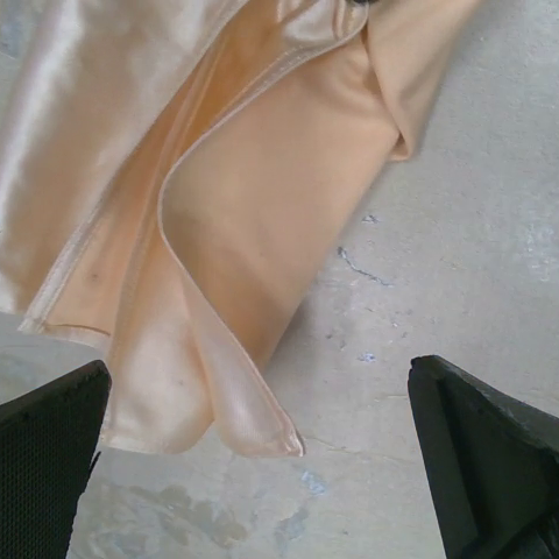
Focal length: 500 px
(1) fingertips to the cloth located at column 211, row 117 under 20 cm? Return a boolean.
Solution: True
